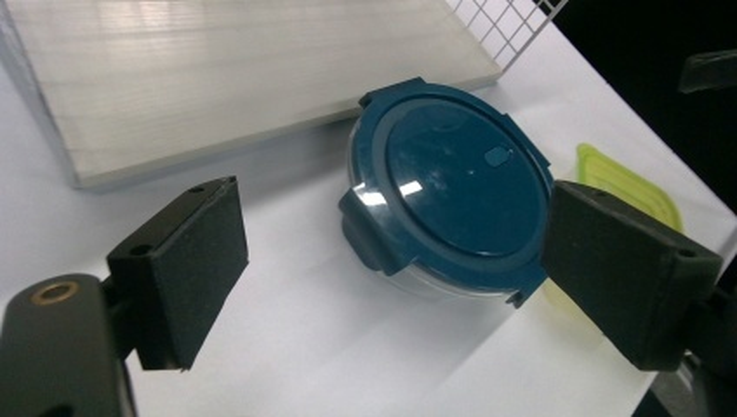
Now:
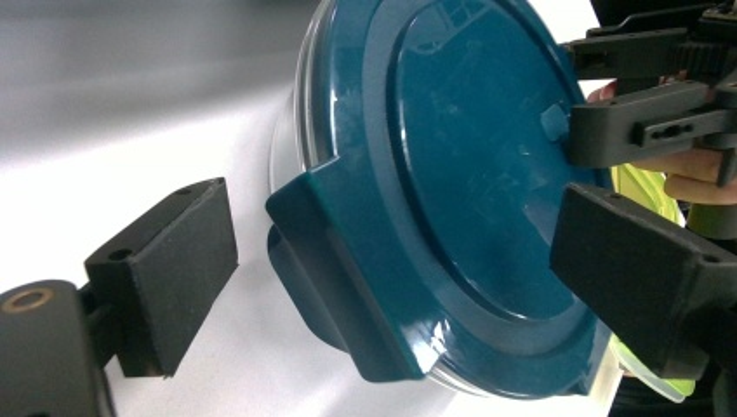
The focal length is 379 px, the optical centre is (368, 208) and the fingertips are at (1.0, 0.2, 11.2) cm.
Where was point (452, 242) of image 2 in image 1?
[428, 219]
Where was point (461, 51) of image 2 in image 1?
[431, 132]
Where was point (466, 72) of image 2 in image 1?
[434, 142]
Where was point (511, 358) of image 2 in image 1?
[470, 271]
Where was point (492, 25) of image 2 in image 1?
[454, 116]
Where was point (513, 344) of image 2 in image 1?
[472, 265]
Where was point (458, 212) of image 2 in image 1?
[424, 203]
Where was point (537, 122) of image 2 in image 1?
[482, 157]
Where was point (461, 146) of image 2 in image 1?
[428, 174]
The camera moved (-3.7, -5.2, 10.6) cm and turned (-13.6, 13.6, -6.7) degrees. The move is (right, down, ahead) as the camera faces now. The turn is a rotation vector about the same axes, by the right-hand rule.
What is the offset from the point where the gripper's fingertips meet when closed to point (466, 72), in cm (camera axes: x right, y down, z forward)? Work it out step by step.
In image 1: (434, 142)
Lens distortion: small
Corrected for the turn = (434, 142) rotated by (13.6, -13.6, 6.7) degrees = (358, 49)
Parallax in x = 358 − 466 = -108 px
Pixels from centre = 358 − 368 = -10 px
Depth = (focal length × move right − pixels from centre × move ahead) / parallax = (379 × (-3.7) − (-10) × 10.6) / (-108) = (-1402.3 − (-106)) / (-108) = -1296.3 / (-108) = 12.0 cm
Right of the camera = (x − centre x) × depth / focal length = (466 − 368) × 12.0 / 379 = 3.1 cm
Down from the camera = (y − centre y) × depth / focal length = (72 − 208) × 12.0 / 379 = -4.3 cm
Offset = (right, down, depth) − fingertips = (3.1, -4.3, 12.0) − (1.0, 0.2, 11.2) = (2.1, -4.5, 0.8) cm
Would closing now pinch that exact spot? no
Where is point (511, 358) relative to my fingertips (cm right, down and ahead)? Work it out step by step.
In image 1: (470, 271)
Lens distortion: small
Corrected for the turn = (470, 271) rotated by (13.6, -13.6, 6.7) degrees = (374, 185)
Parallax in y = 185 − 358 = -173 px
Pixels from centre = 185 − 208 = -23 px
Depth = (focal length × move down − pixels from centre × move ahead) / parallax = (379 × (-5.2) − (-23) × 10.6) / (-173) = (-1970.8 − (-243.8)) / (-173) = -1727 / (-173) = 10.0 cm
Right of the camera = (x − centre x) × depth / focal length = (511 − 368) × 10.0 / 379 = 3.8 cm
Down from the camera = (y − centre y) × depth / focal length = (358 − 208) × 10.0 / 379 = 4.0 cm
Offset = (right, down, depth) − fingertips = (3.8, 4.0, 10.0) − (1.0, 0.2, 11.2) = (2.8, 3.8, -1.2) cm
Would closing now pinch that exact spot? no
